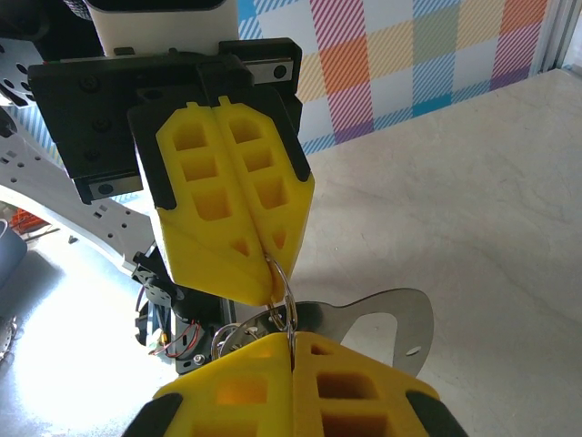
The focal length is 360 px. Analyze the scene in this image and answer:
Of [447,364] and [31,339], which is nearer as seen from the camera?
[447,364]

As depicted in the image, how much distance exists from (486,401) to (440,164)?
0.370 metres

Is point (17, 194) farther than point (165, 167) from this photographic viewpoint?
Yes

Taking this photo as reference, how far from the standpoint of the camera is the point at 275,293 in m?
0.102

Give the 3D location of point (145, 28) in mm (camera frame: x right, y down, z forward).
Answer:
(-50, -68, 127)

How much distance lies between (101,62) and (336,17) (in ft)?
1.870

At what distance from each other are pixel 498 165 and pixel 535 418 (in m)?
0.371

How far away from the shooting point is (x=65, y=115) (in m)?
0.118

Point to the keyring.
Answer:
(284, 289)

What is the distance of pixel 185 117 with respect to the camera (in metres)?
0.113

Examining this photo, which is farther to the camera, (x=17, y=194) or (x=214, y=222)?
(x=17, y=194)

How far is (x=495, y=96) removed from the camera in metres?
0.685

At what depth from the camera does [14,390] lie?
20.09 inches

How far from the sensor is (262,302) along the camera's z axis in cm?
10.4

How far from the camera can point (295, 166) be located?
11.6 centimetres

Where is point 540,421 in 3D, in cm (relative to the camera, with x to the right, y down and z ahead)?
(24.5, 19.5, 34.2)

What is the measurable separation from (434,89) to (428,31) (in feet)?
0.409

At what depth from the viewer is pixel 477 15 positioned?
2.114 feet
